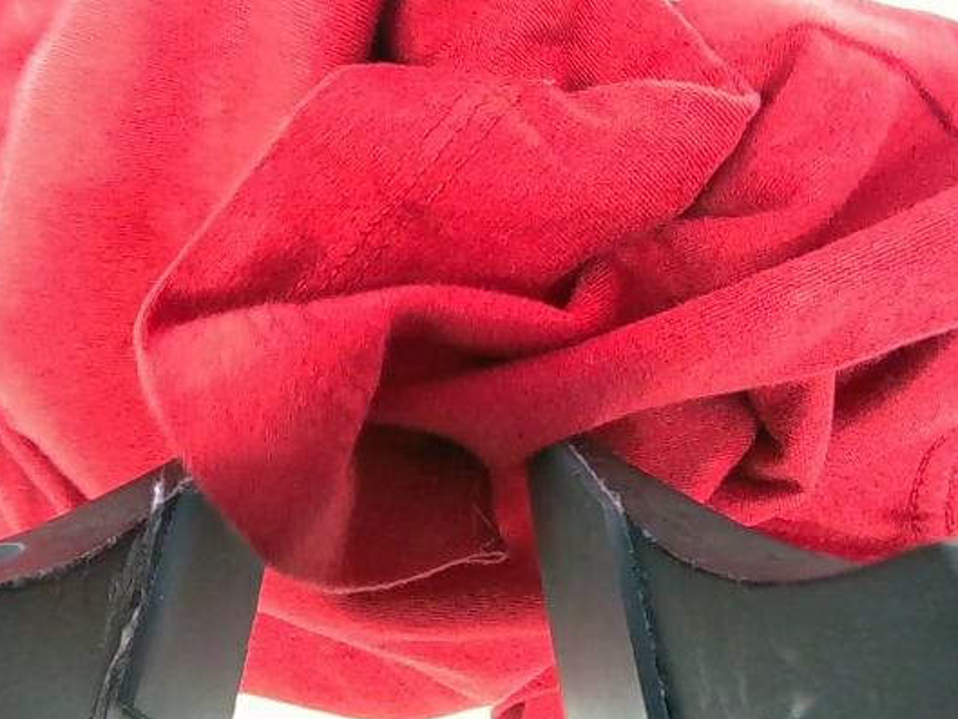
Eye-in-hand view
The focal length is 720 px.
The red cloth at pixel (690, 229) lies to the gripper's right.
